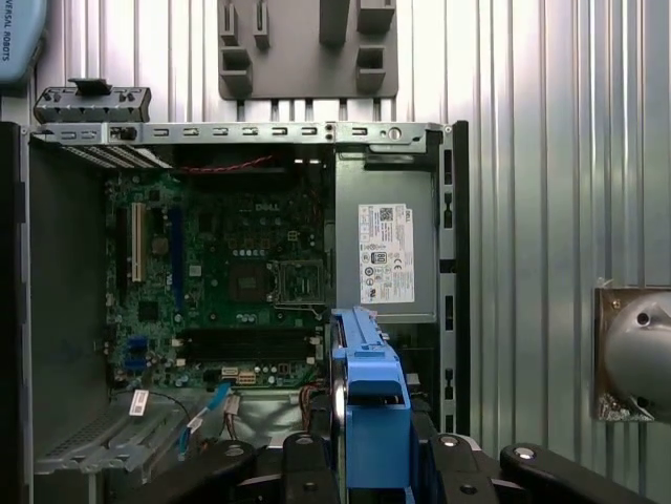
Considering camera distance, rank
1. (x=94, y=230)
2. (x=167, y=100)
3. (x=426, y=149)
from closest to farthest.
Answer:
(x=426, y=149)
(x=94, y=230)
(x=167, y=100)

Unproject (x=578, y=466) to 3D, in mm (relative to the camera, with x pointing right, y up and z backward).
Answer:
(59, -50, -99)

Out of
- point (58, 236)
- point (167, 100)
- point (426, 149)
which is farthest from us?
point (167, 100)

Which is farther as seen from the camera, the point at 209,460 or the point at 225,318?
the point at 225,318

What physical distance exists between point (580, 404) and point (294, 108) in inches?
19.29

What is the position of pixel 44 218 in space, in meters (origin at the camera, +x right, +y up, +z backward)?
(-0.253, 0.033, -0.357)

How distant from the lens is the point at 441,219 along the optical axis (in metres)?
0.32

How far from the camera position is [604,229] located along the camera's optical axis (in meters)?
0.49

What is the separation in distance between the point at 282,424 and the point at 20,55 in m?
0.50

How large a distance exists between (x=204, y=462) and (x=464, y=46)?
52.4 cm

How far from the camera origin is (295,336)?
460mm

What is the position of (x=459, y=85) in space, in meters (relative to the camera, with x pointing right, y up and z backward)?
(0.147, 0.203, -0.488)

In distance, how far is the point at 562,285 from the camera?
1.616 feet

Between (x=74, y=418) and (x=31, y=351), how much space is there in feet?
0.33

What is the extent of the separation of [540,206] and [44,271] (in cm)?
51.9

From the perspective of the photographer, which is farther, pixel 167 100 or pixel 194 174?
pixel 167 100

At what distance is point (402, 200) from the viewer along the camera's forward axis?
1.072 feet

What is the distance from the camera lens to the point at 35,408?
337mm

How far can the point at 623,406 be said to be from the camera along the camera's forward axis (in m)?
0.48

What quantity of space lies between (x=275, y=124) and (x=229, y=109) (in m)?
0.20

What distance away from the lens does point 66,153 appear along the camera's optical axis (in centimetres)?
38.3

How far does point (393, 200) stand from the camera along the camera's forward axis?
327 millimetres
